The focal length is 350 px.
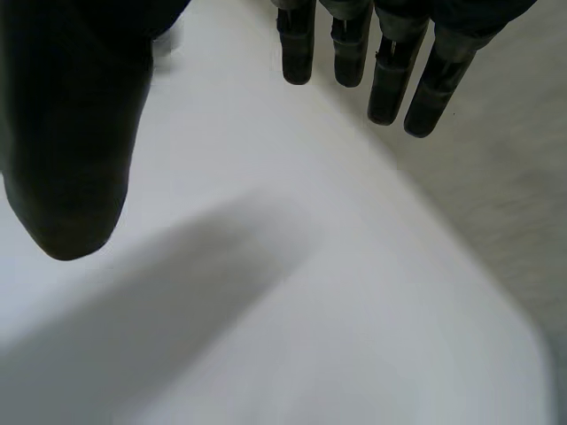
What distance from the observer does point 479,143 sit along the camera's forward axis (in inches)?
23.48

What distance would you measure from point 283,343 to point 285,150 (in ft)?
0.852

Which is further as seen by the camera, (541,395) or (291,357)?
(541,395)

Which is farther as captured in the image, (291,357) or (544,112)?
(544,112)

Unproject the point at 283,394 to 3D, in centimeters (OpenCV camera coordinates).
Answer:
(0.2, 16.8, 31.6)

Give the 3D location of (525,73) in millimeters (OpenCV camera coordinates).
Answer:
(379, -211, 533)

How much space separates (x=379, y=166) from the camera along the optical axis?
25.13 inches

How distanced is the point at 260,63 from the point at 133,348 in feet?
1.609

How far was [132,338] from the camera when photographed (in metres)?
0.269

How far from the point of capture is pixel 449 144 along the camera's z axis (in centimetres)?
62.3

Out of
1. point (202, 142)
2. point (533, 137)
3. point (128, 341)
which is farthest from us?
point (533, 137)

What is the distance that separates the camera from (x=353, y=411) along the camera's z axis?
34.3cm

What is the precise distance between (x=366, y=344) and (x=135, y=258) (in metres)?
0.263

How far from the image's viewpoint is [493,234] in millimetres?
628

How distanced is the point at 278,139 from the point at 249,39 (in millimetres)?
248

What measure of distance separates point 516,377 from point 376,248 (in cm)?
28.7

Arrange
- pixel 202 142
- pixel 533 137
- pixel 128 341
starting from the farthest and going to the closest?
1. pixel 533 137
2. pixel 202 142
3. pixel 128 341

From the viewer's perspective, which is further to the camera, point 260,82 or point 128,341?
point 260,82

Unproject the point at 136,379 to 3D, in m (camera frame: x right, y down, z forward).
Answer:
(-0.108, 0.128, 0.261)

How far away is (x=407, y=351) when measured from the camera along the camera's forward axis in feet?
1.378

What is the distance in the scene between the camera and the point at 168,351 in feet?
0.914

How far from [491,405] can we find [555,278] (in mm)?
286

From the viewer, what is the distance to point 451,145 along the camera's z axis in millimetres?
622
